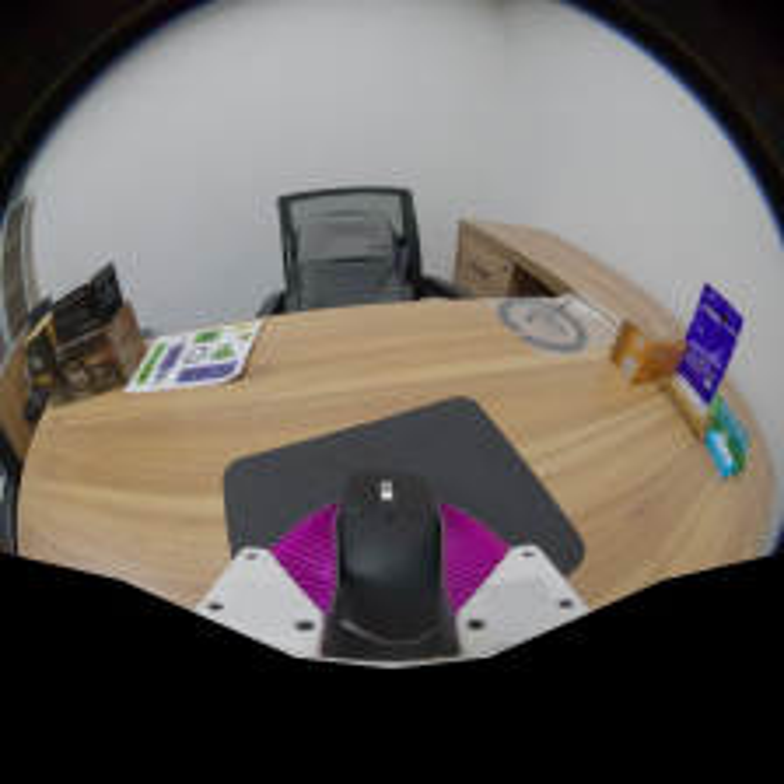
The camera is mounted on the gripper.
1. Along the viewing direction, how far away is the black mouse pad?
about 258 mm
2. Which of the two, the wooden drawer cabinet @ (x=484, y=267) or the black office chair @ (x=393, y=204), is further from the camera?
the wooden drawer cabinet
